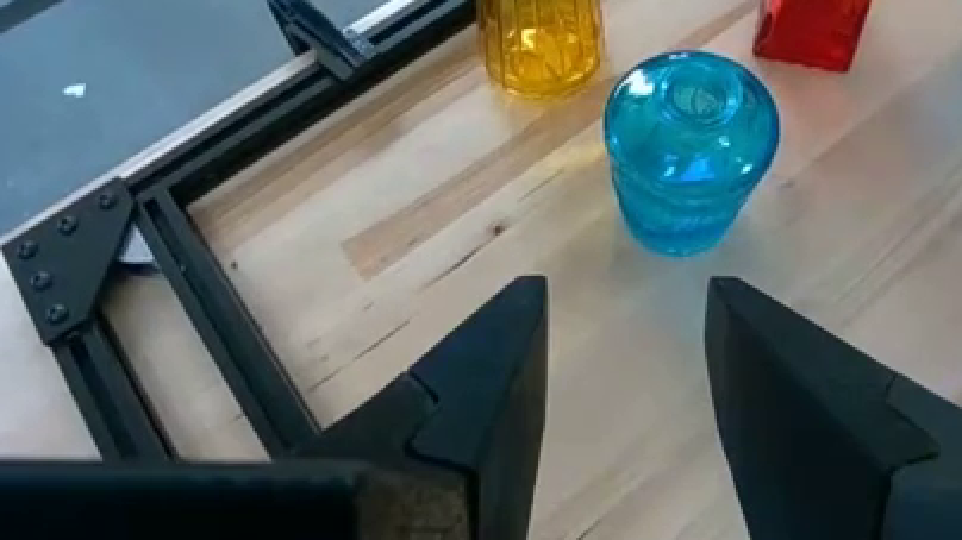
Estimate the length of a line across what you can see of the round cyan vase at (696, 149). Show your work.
Actual span ≈ 6.7 cm
Endpoints: (611, 168), (779, 132)
Span in the image = sqrt((779 - 611)^2 + (168 - 132)^2) = 172 px
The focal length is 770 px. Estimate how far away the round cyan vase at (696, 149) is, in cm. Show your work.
Depth = focal length * actual span / span in the image = 770 * 6.7 / 172 = 30.0 cm
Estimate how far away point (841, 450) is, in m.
0.067
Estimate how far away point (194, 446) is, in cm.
32.5
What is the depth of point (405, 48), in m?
0.418
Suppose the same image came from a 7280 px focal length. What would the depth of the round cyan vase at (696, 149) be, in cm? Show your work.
Depth = focal length * actual span / span in the image = 7280 * 6.7 / 172 = 283.6 cm
